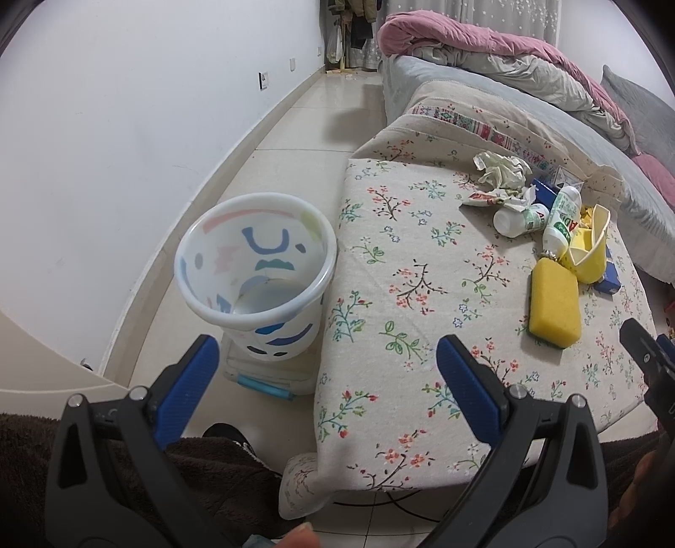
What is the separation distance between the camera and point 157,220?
554mm

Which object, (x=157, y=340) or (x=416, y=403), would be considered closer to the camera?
(x=416, y=403)

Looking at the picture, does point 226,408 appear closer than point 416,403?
No

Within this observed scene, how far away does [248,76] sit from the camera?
83.1cm

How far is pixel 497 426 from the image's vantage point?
0.05 metres

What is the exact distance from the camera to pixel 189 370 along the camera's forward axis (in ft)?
0.25

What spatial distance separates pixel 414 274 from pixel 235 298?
314mm

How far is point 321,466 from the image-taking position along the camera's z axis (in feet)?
0.47

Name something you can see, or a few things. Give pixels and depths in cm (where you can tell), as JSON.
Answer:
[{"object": "white wall", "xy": [106, 127]}, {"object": "floral-cloth table", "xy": [401, 304], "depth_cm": 21.6}, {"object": "clear box", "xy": [270, 375]}, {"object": "white patterned trash bin", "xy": [257, 274], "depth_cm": 44.1}]

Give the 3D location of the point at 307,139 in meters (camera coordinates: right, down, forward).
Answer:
(-0.088, -0.562, 1.066)

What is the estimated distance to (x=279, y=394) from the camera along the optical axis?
0.35 meters

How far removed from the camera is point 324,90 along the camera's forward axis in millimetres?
1613

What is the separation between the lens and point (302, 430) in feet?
1.37

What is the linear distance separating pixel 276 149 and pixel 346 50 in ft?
6.43

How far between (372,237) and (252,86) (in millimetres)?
1031

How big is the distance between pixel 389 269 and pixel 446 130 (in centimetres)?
23.9

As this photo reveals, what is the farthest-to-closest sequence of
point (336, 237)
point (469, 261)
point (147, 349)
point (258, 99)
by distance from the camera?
point (258, 99) → point (147, 349) → point (336, 237) → point (469, 261)

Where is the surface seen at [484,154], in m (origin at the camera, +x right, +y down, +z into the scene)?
(0.236, -0.167, 0.311)
